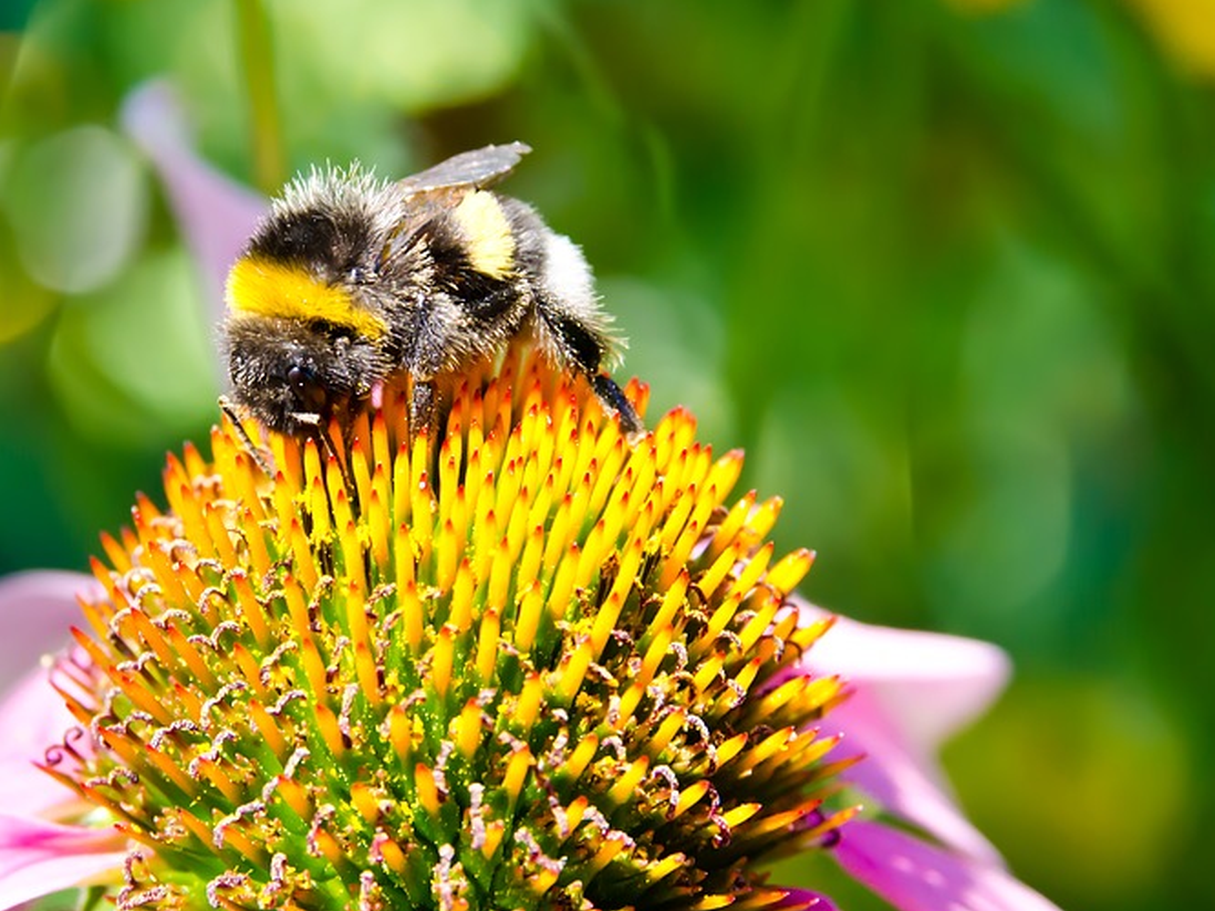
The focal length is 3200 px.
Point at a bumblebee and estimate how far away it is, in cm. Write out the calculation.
Pixel: (404, 293)
Opposite edges: (230, 316), (590, 269)
Size in the image = √((590 - 230)² + (316 - 269)²) = 363 px
True size ≈ 1.6 cm
Depth = focal length × true size / size in the image = 3200 × 1.6 / 363 = 14.1 cm
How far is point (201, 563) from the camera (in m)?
0.145
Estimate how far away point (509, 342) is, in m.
0.149
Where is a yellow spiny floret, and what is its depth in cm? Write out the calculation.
Pixel: (449, 696)
Opposite edges: (64, 669), (829, 738)
Size in the image = √((829 - 64)² + (738 - 669)²) = 768 px
True size ≈ 3.4 cm
Depth = focal length × true size / size in the image = 3200 × 3.4 / 768 = 14.2 cm
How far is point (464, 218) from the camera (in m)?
0.146
